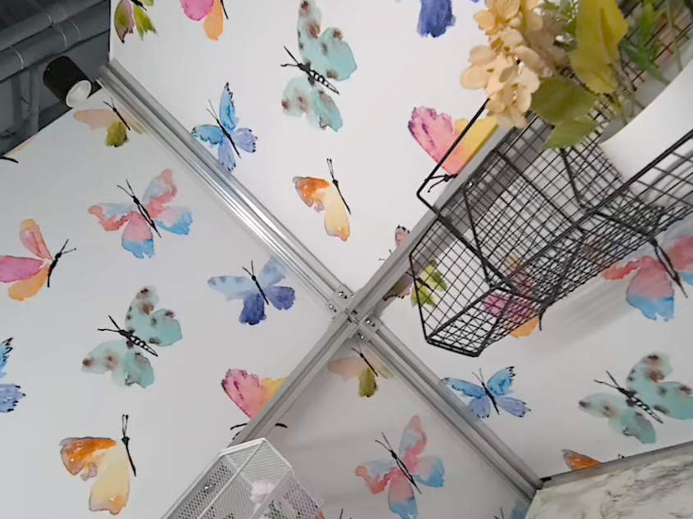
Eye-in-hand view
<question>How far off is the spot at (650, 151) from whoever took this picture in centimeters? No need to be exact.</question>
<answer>37</answer>
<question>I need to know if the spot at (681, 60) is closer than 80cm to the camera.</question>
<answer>yes</answer>
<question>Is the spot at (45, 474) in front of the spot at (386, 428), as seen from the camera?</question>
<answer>yes</answer>
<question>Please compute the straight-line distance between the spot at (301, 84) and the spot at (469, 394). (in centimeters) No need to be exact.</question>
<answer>50</answer>
